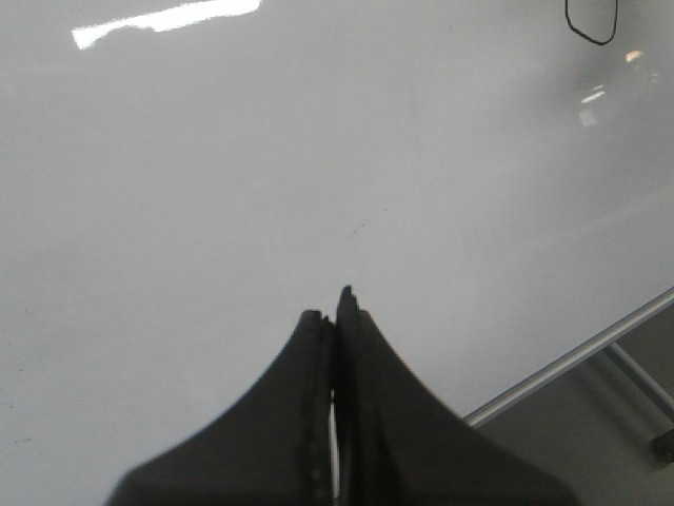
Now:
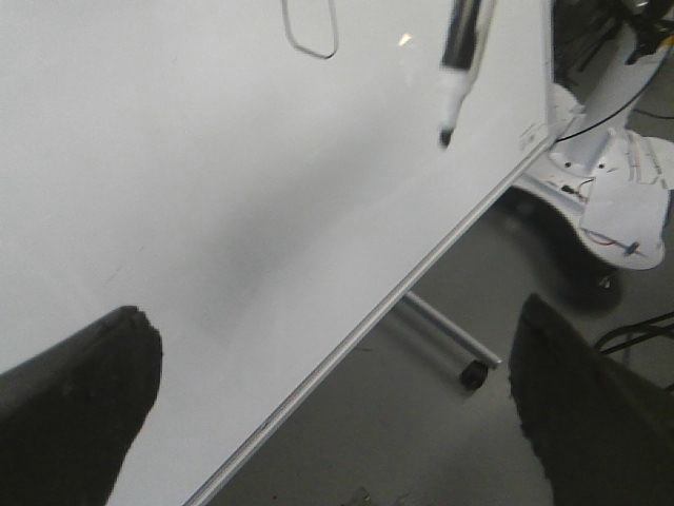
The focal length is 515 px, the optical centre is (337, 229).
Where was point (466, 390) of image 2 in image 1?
[656, 460]
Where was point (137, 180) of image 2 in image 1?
[394, 149]
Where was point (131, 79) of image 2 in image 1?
[409, 47]
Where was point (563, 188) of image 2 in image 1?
out of view
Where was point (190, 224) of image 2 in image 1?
[432, 201]
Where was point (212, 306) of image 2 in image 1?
[435, 291]
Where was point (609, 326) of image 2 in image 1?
out of view
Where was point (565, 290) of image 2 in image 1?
out of view
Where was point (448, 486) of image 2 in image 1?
out of view
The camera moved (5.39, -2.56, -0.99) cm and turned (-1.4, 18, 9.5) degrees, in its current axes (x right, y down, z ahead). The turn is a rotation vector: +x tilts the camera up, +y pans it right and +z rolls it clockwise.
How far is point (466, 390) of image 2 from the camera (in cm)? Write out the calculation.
Same point in image 1: (656, 460)
Lens distortion: small
With the camera's turn undone = (656, 460) rotated by (1.4, -18, -9.5) degrees = (489, 380)
Disparity in x = 489 - 466 = 23 px
Pixels from centre = 489 - 337 = 152 px
Depth = (focal length * move right - pixels from centre * move ahead) / disparity = (515 * 5.39 - 152 * (-0.99)) / 23 = (2775.85 - (-150.48)) / 23 = 2926.33 / 23 = 127.2 cm
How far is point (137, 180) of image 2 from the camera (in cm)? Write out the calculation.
Same point in image 1: (394, 149)
Lens distortion: small
With the camera's turn undone = (394, 149) rotated by (1.4, -18, -9.5) degrees = (216, 140)
Disparity in x = 216 - 137 = 79 px
Pixels from centre = 216 - 337 = -121 px
Depth = (focal length * move right - pixels from centre * move ahead) / disparity = (515 * 5.39 - (-121) * (-0.99)) / 79 = (2775.85 - 119.79) / 79 = 2656.06 / 79 = 33.6 cm
